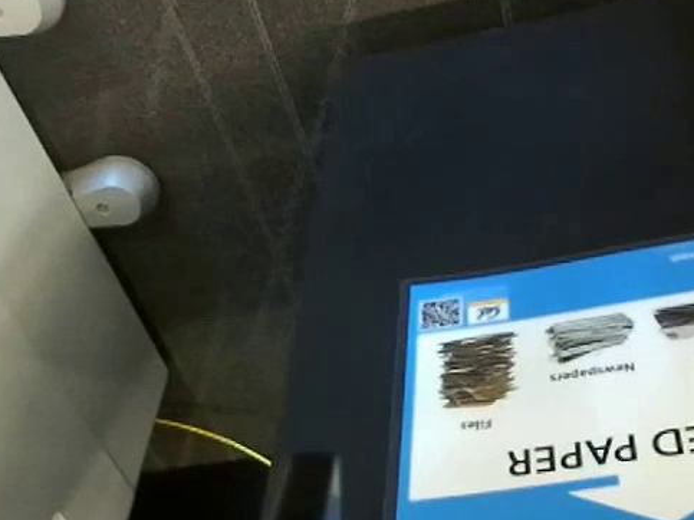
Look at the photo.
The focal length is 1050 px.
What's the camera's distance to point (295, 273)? approx. 1.265m
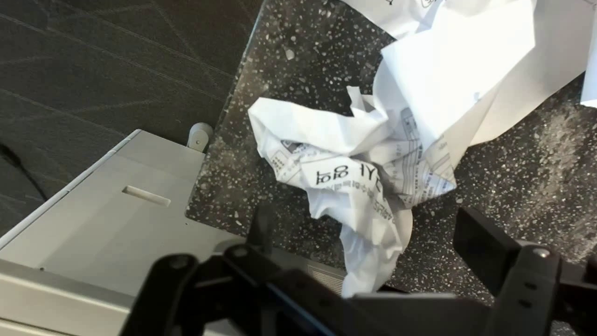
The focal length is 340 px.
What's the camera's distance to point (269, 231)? approx. 0.136m
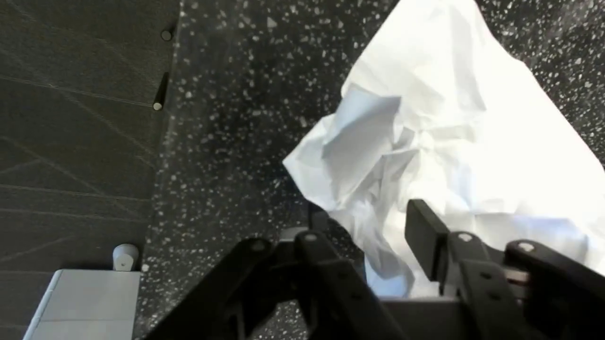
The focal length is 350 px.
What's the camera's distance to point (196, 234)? approx. 0.175m
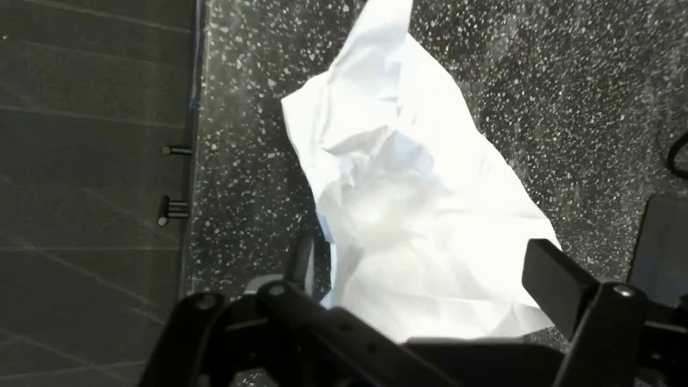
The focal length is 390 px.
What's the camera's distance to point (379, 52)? approx. 0.198m
